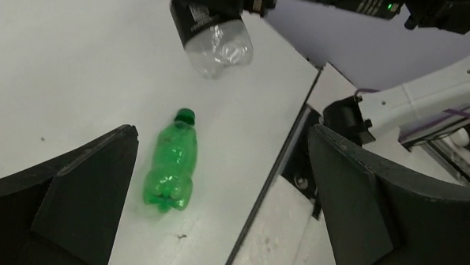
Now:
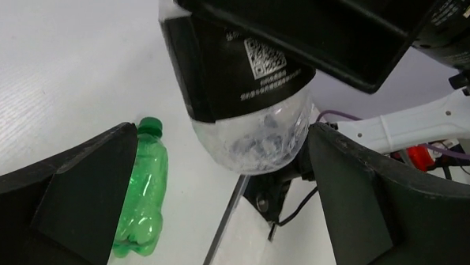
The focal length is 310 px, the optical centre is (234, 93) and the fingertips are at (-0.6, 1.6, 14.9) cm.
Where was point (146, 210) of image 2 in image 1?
[178, 174]
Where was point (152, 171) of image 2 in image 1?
[184, 146]
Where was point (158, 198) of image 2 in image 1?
[189, 167]
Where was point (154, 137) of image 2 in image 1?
[187, 123]
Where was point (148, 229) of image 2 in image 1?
[175, 188]
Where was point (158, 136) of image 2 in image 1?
[191, 124]
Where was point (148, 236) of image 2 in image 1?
[176, 193]
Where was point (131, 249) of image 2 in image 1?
[168, 204]
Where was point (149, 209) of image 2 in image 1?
[181, 173]
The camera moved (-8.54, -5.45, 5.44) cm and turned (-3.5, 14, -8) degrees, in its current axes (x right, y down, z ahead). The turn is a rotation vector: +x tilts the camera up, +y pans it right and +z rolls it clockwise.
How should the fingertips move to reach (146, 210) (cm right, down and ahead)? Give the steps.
Match in image 1: (178, 174)
Lens distortion: small
With the camera's turn undone = (178, 174) rotated by (3.5, -14, 8) degrees = (85, 145)
Parallax in y = 145 - 210 = -65 px
Pixels from centre = 145 - 93 = 52 px
Depth = (focal length * move down - pixels from centre * move ahead) / parallax = (310 * (-5.45) - 52 * 5.44) / (-65) = (-1689.5 - 282.88) / (-65) = -1972.38 / (-65) = 30.3 cm
Right of the camera ~ -8.7 cm
Down from the camera ~ 11.6 cm
From the fingertips = (right, down, depth) - fingertips = (-8.7, 11.6, 30.3) - (-0.6, 1.6, 14.9) = (-8.1, 10.0, 15.4) cm
Between the fingers? no
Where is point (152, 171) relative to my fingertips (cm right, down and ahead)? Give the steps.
Match in image 1: (184, 146)
Lens distortion: small
With the camera's turn undone = (184, 146) rotated by (3.5, -14, 8) degrees = (96, 116)
Parallax in x = 96 - 152 = -56 px
Pixels from centre = 96 - 234 = -138 px
Depth = (focal length * move right - pixels from centre * move ahead) / parallax = (310 * (-8.54) - (-138) * 5.44) / (-56) = (-2647.4 - (-750.72)) / (-56) = -1896.68 / (-56) = 33.9 cm
Right of the camera = (x - centre x) * depth / focal length = (152 - 234) * 33.9 / 310 = -9.0 cm
Down from the camera = (y - centre y) * depth / focal length = (171 - 93) * 33.9 / 310 = 8.5 cm
From the fingertips = (right, down, depth) - fingertips = (-9.0, 8.5, 33.9) - (-0.6, 1.6, 14.9) = (-8.4, 6.9, 19.0) cm
Between the fingers? no
